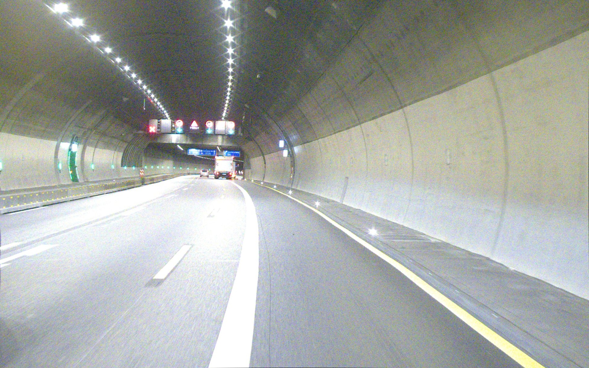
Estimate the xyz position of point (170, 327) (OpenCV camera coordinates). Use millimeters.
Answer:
(-1146, 1375, 9889)

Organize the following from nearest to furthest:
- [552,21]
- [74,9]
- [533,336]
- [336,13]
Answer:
[533,336] < [552,21] < [336,13] < [74,9]

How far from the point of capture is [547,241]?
46.7 feet

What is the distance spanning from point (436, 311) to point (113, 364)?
162 inches

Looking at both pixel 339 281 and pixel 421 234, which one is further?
pixel 421 234

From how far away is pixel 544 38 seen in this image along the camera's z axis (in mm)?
13574

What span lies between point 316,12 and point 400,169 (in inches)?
203

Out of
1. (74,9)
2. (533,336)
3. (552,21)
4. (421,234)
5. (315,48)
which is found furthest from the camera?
(74,9)

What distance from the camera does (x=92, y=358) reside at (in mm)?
8258

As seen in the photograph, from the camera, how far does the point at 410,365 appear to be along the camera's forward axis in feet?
26.4

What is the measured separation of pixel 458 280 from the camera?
1315cm

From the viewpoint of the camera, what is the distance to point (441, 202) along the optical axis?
23.3 metres

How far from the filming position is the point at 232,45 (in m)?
54.2

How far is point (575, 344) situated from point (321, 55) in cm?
2909

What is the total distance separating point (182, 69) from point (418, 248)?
57.2m

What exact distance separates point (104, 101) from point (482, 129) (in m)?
59.3

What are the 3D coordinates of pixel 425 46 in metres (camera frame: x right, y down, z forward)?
(2.70, -2.70, 21.32)

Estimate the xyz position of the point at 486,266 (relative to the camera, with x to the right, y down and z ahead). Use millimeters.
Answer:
(2800, 1232, 15163)

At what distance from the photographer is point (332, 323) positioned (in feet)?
32.9

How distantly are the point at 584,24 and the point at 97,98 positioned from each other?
6220cm

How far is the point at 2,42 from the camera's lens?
4129 centimetres

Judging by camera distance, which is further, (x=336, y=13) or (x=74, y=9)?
(x=74, y=9)

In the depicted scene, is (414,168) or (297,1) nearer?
(414,168)
